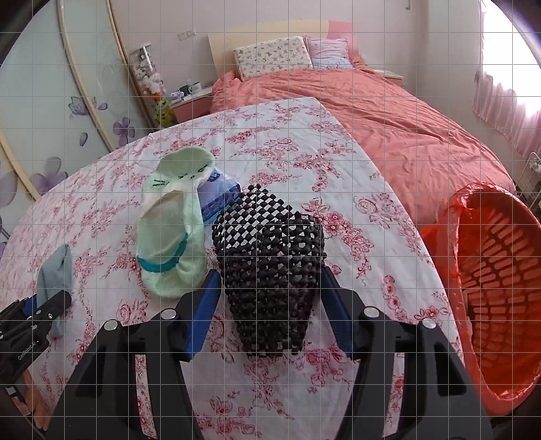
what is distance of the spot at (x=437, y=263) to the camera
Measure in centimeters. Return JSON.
{"value_cm": 13.0}
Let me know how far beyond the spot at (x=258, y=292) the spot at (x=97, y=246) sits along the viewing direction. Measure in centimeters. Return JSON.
{"value_cm": 6.8}
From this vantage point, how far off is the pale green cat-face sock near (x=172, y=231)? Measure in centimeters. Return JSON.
{"value_cm": 14.0}
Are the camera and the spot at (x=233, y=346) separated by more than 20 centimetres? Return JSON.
{"value": false}
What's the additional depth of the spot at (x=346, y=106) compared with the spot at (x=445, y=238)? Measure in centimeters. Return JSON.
{"value_cm": 77.5}
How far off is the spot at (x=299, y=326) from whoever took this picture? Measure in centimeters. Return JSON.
{"value_cm": 9.9}
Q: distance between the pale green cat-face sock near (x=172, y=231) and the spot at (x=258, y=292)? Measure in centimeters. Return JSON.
{"value_cm": 8.0}
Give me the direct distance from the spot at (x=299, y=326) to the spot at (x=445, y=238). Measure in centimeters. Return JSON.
{"value_cm": 14.9}
